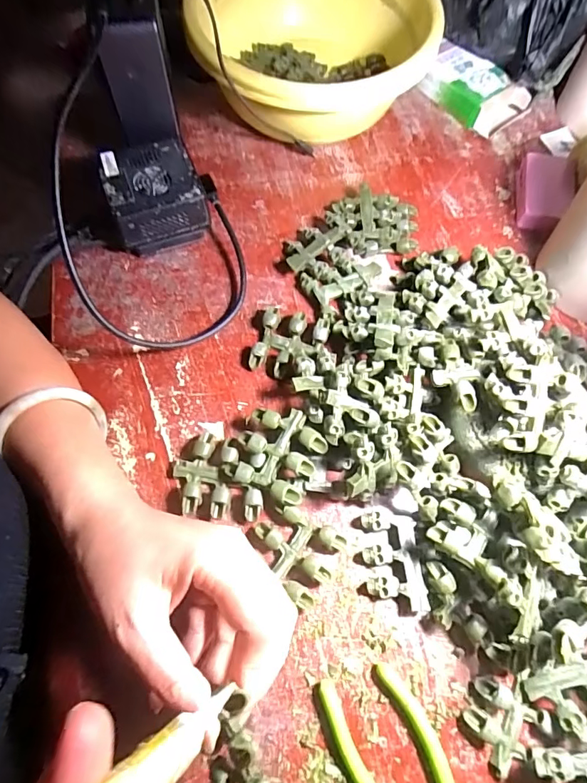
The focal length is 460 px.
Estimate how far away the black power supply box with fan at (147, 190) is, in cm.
39.5
